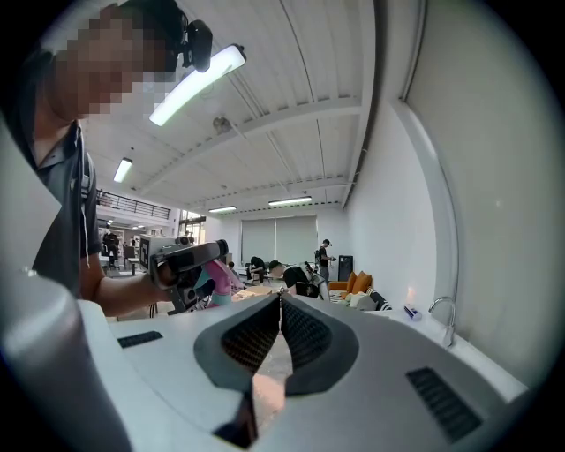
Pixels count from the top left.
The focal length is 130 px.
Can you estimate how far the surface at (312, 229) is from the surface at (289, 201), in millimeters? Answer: about 1641 mm
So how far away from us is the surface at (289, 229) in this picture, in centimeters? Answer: about 475.6 cm
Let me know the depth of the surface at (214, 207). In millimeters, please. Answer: about 4133 mm
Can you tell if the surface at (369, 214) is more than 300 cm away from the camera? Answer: no
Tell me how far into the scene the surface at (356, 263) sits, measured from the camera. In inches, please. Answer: about 118.7 in
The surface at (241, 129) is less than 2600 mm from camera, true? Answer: yes
